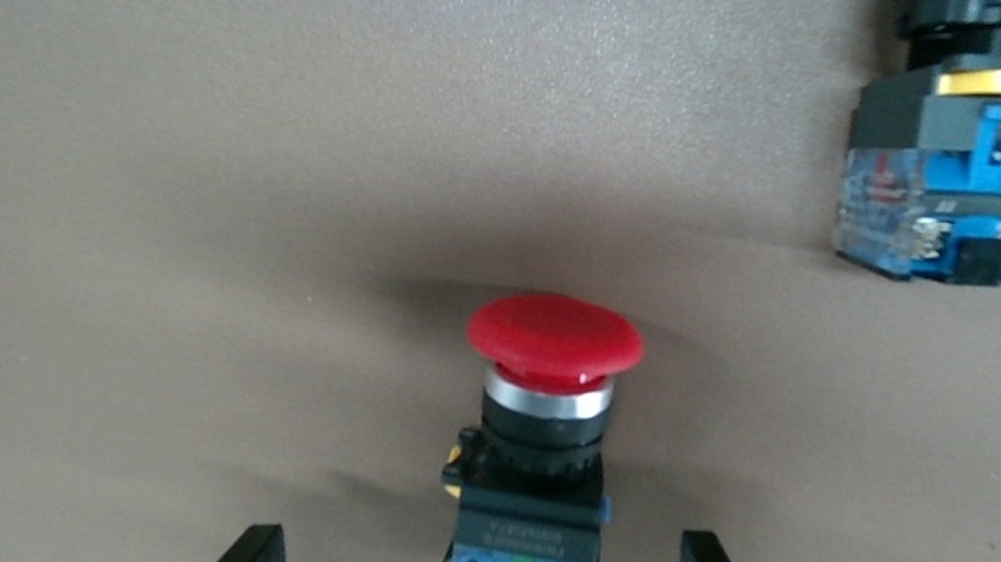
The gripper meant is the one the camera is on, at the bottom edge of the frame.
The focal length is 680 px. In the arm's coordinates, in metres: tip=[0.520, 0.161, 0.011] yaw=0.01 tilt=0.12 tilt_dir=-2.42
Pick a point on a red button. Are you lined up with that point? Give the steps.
Red button: pixel (554, 338)
Going straight down, the gripper lands at: (489, 547)
Gap right in the picture ~ 0.017 m
Gap up in the picture ~ 0.056 m
Picture right, in the arm's axes = (cos(yaw), sin(yaw)) = (cos(0.01), sin(0.01)) = (1.000, 0.010)
Picture up, in the arm's axes = (-sin(yaw), cos(yaw)) = (-0.010, 1.000)
Move = gap right * picture right + gap up * picture up = 0.017 * (1.000, 0.010) + 0.056 * (-0.010, 1.000) = (0.016, 0.056) m
New position = tip + move = (0.520, 0.161) + (0.016, 0.056) = (0.536, 0.217) m
Distance to move = sqrt(0.016**2 + 0.056**2) = 0.058 m
Lined up (within 0.02 m)? 0.058 >= 0.02, so no
